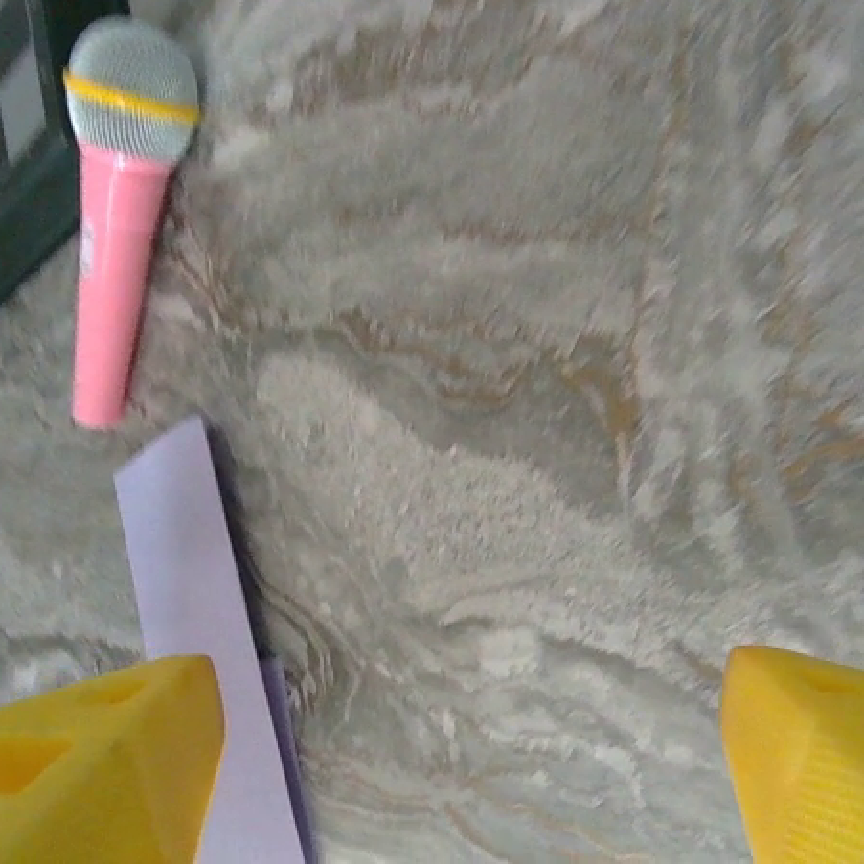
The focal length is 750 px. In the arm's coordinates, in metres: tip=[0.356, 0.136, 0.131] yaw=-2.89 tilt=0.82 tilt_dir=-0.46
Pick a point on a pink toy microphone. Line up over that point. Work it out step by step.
Pink toy microphone: at (127, 213)
Where the gripper would land: (767, 565)
Error right in the picture ≈ -0.247 m
Error up in the picture ≈ 0.134 m
Picture right, in the arm's axes = (cos(yaw), sin(yaw)) = (cos(-2.89), sin(-2.89)) = (-0.969, -0.249)
Picture up, in the arm's axes = (-sin(yaw), cos(yaw)) = (0.249, -0.969)
Move = error right * picture right + error up * picture up = -0.247 * (-0.969, -0.249) + 0.134 * (0.249, -0.969) = (0.273, -0.068) m
New position = tip + move = (0.356, 0.136) + (0.273, -0.068) = (0.629, 0.068) m
Distance to move = sqrt(0.273^2 + (-0.068)^2) = 0.281 m
Lined up already (within 0.02 m)? 0.281 >= 0.02, so no
